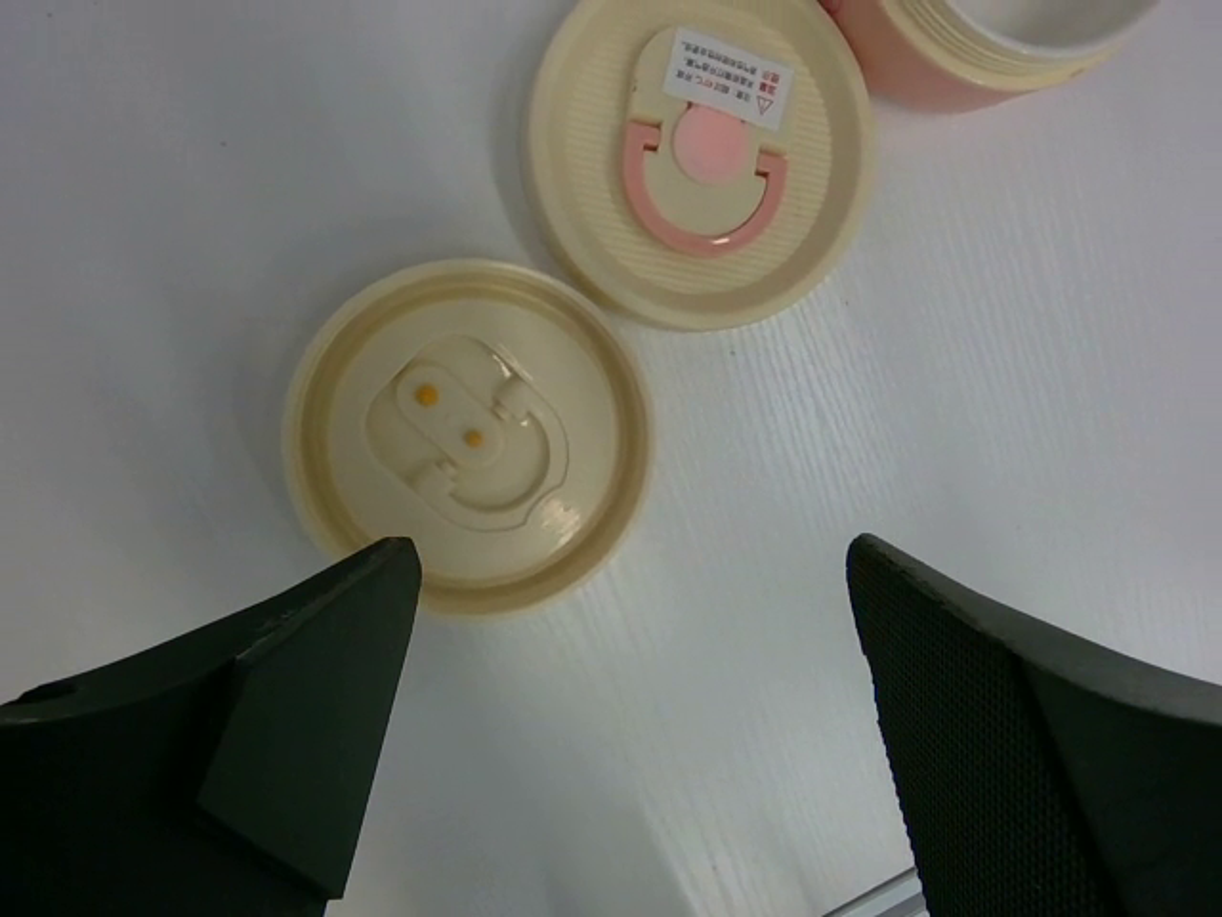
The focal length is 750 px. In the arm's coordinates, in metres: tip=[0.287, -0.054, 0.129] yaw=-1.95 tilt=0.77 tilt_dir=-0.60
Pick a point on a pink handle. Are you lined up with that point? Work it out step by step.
Pink handle: at (642, 138)
Going straight down, the gripper lands at: (563, 477)
Offset right in the image: about 0.025 m
Offset up in the image: about 0.108 m
Image right, in the arm's axes = (cos(yaw), sin(yaw)) = (cos(-1.95), sin(-1.95)) = (-0.370, -0.929)
Image up, in the arm's axes = (-sin(yaw), cos(yaw)) = (0.929, -0.370)
Move = offset right * image right + offset up * image up = 0.025 * (-0.370, -0.929) + 0.108 * (0.929, -0.370) = (0.091, -0.063) m
Goal = tip + move = (0.287, -0.054) + (0.091, -0.063) = (0.378, -0.117) m
Length of the move = sqrt(0.091^2 + (-0.063)^2) = 0.111 m
Lined up (within 0.02 m)? 0.111 >= 0.02, so no
